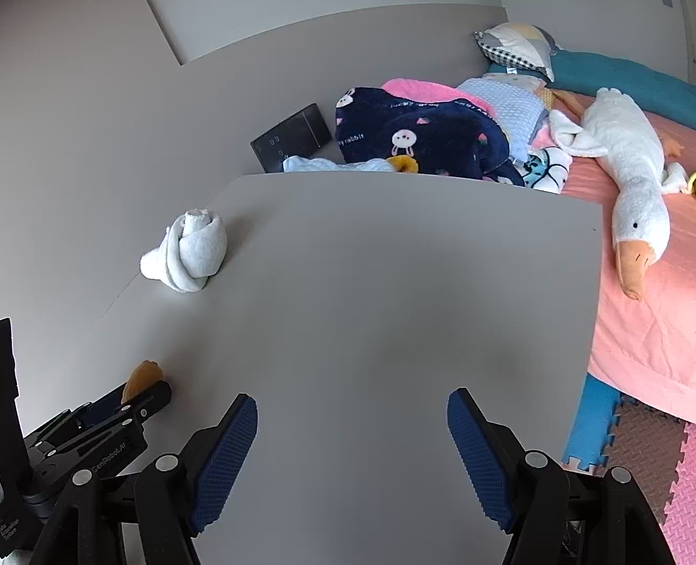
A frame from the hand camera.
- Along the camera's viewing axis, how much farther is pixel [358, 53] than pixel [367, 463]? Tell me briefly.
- The front-to-back separation from pixel [367, 463] back to pixel [358, 53] is 469mm.
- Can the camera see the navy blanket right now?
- Yep.
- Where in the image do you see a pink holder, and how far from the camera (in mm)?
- I can't find the pink holder in this picture.
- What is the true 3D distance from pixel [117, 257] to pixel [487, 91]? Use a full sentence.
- The actual distance between pixel [117, 257] and pixel [487, 91] is close to 944mm.
